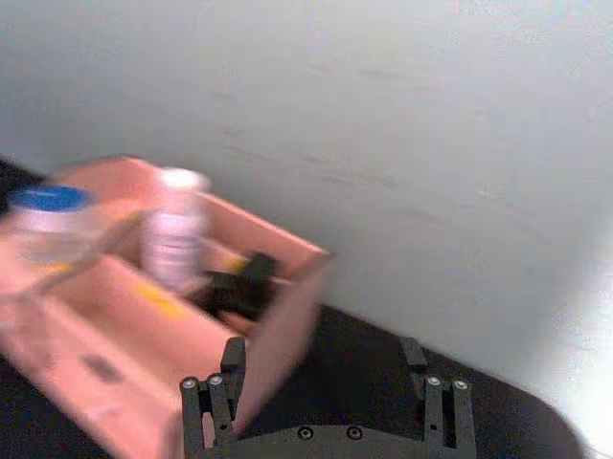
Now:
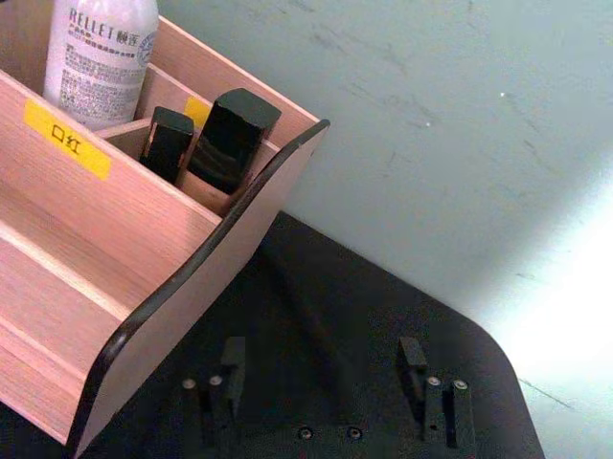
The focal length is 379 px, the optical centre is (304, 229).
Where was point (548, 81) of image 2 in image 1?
[522, 177]
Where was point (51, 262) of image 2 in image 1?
[149, 380]
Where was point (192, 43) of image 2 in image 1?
[237, 213]
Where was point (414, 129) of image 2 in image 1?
[422, 231]
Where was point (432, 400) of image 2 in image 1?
on the gripper
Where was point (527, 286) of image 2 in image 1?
[581, 356]
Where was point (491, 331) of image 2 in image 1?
[563, 406]
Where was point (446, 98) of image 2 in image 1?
[440, 203]
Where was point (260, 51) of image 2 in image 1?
[293, 195]
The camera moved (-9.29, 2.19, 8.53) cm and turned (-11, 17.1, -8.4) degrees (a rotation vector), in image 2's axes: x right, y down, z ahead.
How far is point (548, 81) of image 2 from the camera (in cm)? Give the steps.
Match in image 1: (522, 177)
Lens distortion: small
With the camera's turn undone = (522, 177) rotated by (11, -17.1, 8.4) degrees = (405, 133)
Parallax in x = 405 − 548 = -143 px
Pixels from centre = 405 − 304 = 101 px
Depth = (focal length × move right − pixels from centre × move ahead) / parallax = (379 × (-9.29) − 101 × 8.53) / (-143) = (-3520.91 − 861.53) / (-143) = -4382.44 / (-143) = 30.6 cm
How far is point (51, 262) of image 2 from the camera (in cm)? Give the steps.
Match in image 1: (149, 380)
Lens distortion: small
With the camera's turn undone = (149, 380) rotated by (11, -17.1, 8.4) degrees = (-12, 286)
Parallax in x = -12 − 51 = -63 px
Pixels from centre = -12 − 304 = -316 px
Depth = (focal length × move right − pixels from centre × move ahead) / parallax = (379 × (-9.29) − (-316) × 8.53) / (-63) = (-3520.91 − (-2695.48)) / (-63) = -825.43 / (-63) = 13.1 cm
